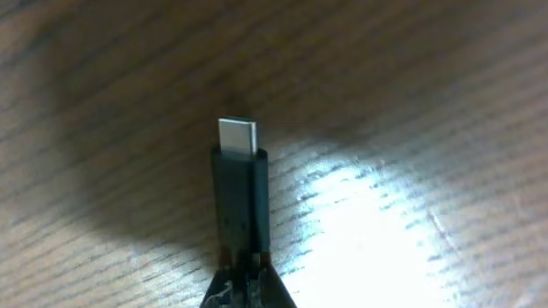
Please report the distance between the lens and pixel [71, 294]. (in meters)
Around 0.094 m

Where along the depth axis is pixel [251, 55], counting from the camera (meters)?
Around 0.070 m

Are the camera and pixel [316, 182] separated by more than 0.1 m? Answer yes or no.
No

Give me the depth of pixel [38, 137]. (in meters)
Around 0.074 m

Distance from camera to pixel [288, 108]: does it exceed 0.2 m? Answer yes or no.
No

